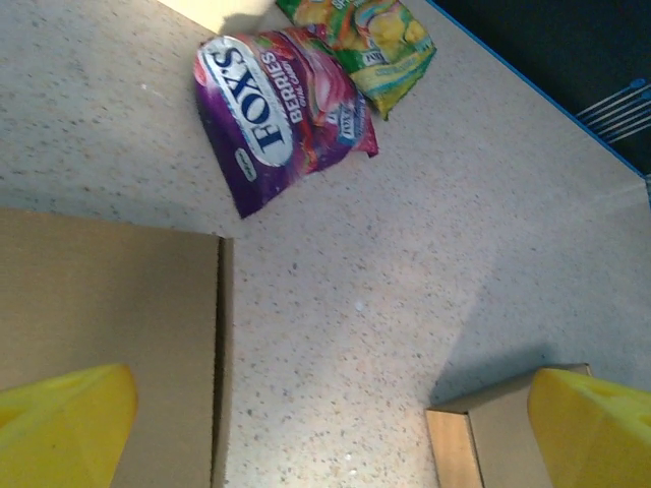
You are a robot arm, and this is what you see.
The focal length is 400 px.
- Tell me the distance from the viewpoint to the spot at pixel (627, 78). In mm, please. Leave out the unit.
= 614
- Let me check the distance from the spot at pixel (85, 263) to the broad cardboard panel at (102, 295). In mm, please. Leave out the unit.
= 17
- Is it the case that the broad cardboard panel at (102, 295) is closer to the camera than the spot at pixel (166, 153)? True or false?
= True.
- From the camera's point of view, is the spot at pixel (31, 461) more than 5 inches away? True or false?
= False.
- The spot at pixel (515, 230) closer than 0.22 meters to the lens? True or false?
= False.
